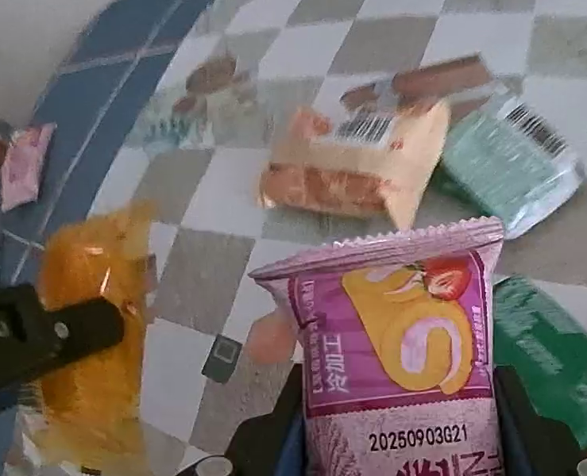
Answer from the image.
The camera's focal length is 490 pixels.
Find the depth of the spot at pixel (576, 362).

I'd estimate 0.154 meters.

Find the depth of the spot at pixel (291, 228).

I'd estimate 0.276 meters.

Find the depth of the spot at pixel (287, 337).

I'd estimate 0.247 meters.

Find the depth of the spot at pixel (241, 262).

I'd estimate 0.283 meters.

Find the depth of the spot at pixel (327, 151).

I'd estimate 0.236 meters.

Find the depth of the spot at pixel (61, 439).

I'd estimate 0.156 meters.

